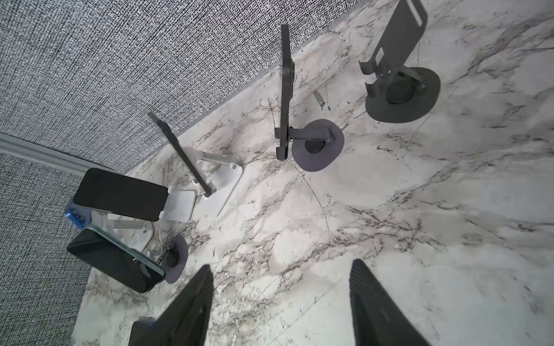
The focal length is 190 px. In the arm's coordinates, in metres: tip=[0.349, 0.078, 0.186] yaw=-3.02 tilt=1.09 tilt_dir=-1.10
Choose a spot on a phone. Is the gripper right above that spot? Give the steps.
Phone: pixel (93, 246)
Spot straight below the gripper: (351, 278)
Gap right in the image ≈ -0.357 m
Gap up in the image ≈ 0.047 m
Image right, in the arm's axes = (cos(yaw), sin(yaw)) = (cos(-3.02), sin(-3.02)) = (-0.993, -0.121)
Image up, in the arm's axes = (-sin(yaw), cos(yaw)) = (0.121, -0.993)
Move = gap right × image right + gap up × image up = -0.357 × (-0.993, -0.121) + 0.047 × (0.121, -0.993) = (0.360, -0.003) m
New position = tip + move = (0.349, 0.078) + (0.360, -0.003) = (0.709, 0.075) m
Distance to move = √(0.360² + (-0.003)²) = 0.360 m
Lined up (within 0.02 m)? 0.360 ≥ 0.02, so no
